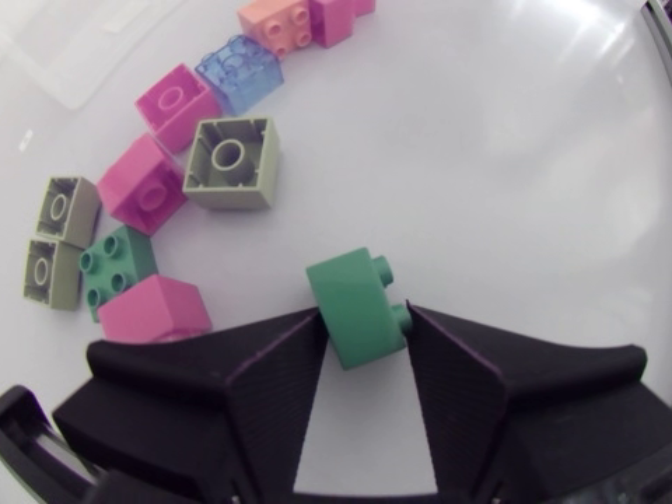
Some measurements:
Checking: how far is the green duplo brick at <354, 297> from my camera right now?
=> About 3.4 inches.
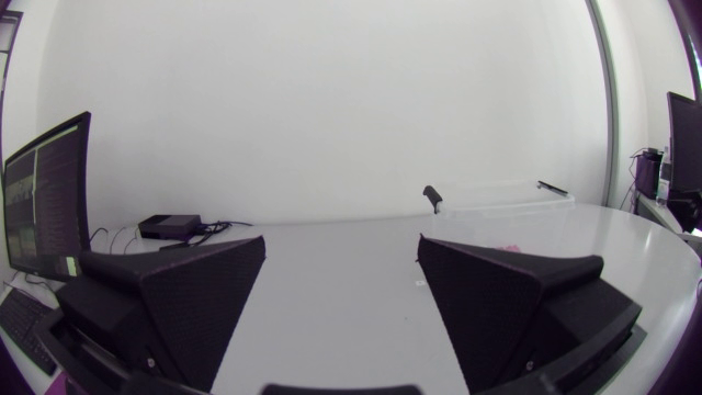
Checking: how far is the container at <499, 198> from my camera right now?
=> About 18.7 inches.
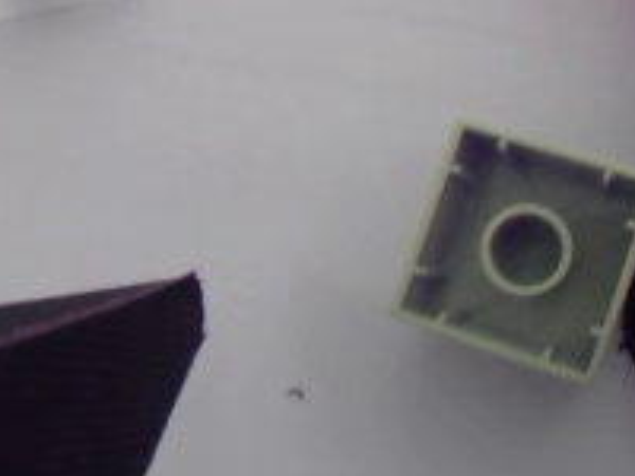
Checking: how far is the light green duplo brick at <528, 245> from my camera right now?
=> About 4.1 inches.
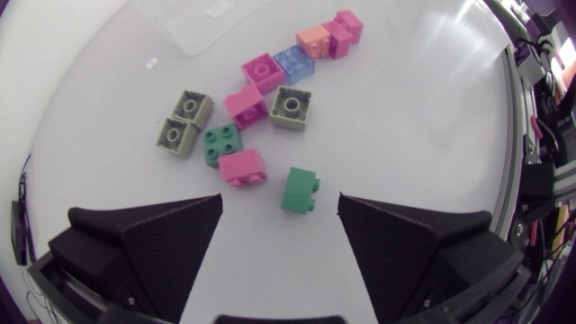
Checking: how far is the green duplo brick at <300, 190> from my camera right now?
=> About 5.6 inches.
